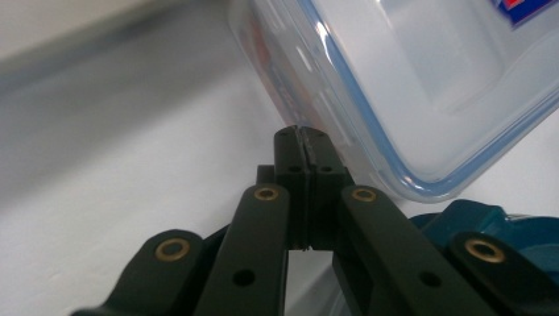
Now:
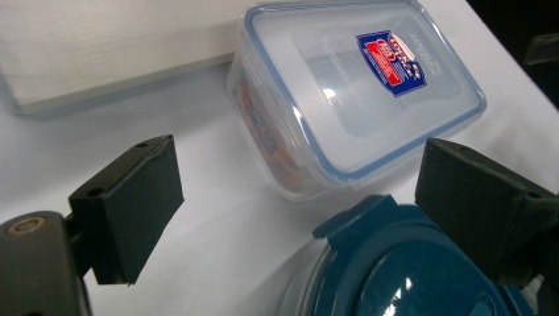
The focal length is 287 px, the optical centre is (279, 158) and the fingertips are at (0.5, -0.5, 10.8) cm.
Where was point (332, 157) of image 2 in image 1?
[409, 155]
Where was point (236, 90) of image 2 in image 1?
[244, 31]
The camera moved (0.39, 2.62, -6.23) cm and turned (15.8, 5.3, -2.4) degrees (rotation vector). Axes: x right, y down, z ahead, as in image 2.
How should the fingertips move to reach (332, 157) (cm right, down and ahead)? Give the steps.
Match in image 1: (409, 155)
Lens distortion: small
Corrected for the turn = (409, 155) rotated by (-15.8, -5.3, 2.4) degrees = (381, 240)
Shift in y = 240 - 157 = 83 px
Pixels from centre = 240 - 158 = 82 px
Depth = (focal length · move down - pixels from centre · move ahead) / shift = (287 · 2.62 - 82 · (-6.23)) / 83 = (751.94 - (-510.86)) / 83 = 1262.8 / 83 = 15.2 cm
Right of the camera = (x - centre x) · depth / focal length = (332 - 279) · 15.2 / 287 = 2.8 cm
Down from the camera = (y - centre y) · depth / focal length = (157 - 158) · 15.2 / 287 = -0.1 cm
Offset = (right, down, depth) - fingertips = (2.8, -0.1, 15.2) - (0.5, -0.5, 10.8) = (2.3, 0.4, 4.4) cm
Between the fingers? no
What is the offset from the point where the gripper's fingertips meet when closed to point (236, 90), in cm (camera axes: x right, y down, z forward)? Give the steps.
Match in image 1: (244, 31)
Lens distortion: small
Corrected for the turn = (244, 31) rotated by (-15.8, -5.3, 2.4) degrees = (224, 114)
Shift in y = 114 - 90 = 24 px
Pixels from centre = 114 - 158 = -44 px
Depth = (focal length · move down - pixels from centre · move ahead) / shift = (287 · 2.62 - (-44) · (-6.23)) / 24 = (751.94 - 274.12) / 24 = 477.82 / 24 = 19.9 cm
Right of the camera = (x - centre x) · depth / focal length = (236 - 279) · 19.9 / 287 = -3.0 cm
Down from the camera = (y - centre y) · depth / focal length = (90 - 158) · 19.9 / 287 = -4.7 cm
Offset = (right, down, depth) - fingertips = (-3.0, -4.7, 19.9) - (0.5, -0.5, 10.8) = (-3.5, -4.2, 9.1) cm
Between the fingers? no
